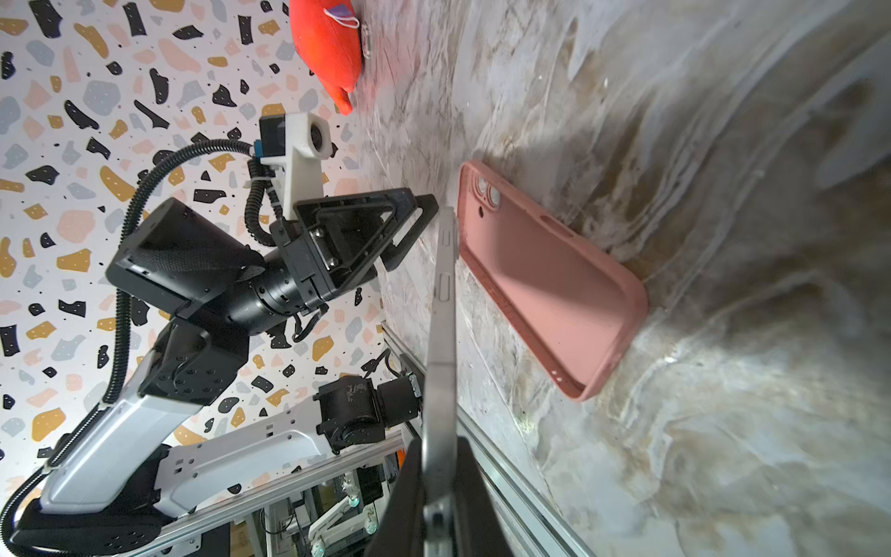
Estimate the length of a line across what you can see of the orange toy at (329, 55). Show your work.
Actual size ≈ 8.2 cm
Opposite edges: (301, 58), (360, 53)
Size in pixels = √((360 - 301)² + (58 - 53)²) = 59 px
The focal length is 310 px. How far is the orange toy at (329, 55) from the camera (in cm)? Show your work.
Depth = focal length · actual size / size in pixels = 310 · 8.2 / 59 = 43.1 cm
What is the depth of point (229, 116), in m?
0.656
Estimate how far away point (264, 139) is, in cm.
24.8
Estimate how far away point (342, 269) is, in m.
0.217
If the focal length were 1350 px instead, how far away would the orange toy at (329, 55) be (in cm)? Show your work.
Depth = focal length · actual size / size in pixels = 1350 · 8.2 / 59 = 187.6 cm
